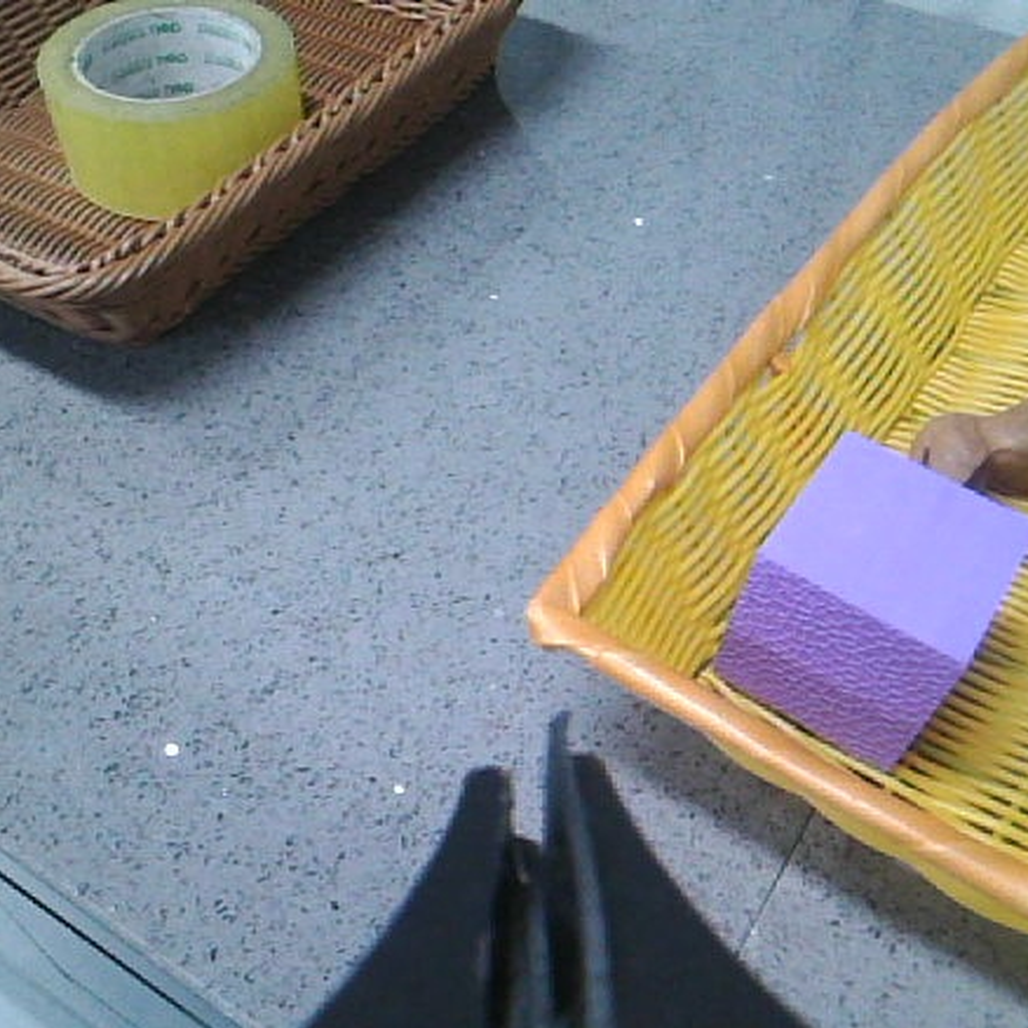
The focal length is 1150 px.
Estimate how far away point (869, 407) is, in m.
0.425
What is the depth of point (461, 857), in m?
0.093
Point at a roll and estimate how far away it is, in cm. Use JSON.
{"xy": [191, 64], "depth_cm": 54.8}
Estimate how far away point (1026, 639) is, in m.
0.374
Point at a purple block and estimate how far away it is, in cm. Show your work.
Pixel: (881, 580)
Edges: (803, 721), (935, 473)
Span in the image = sqrt((935 - 803)^2 + (721 - 473)^2) = 281 px
Actual span ≈ 8.1 cm
Depth = focal length * actual span / span in the image = 1150 * 8.1 / 281 = 33.1 cm
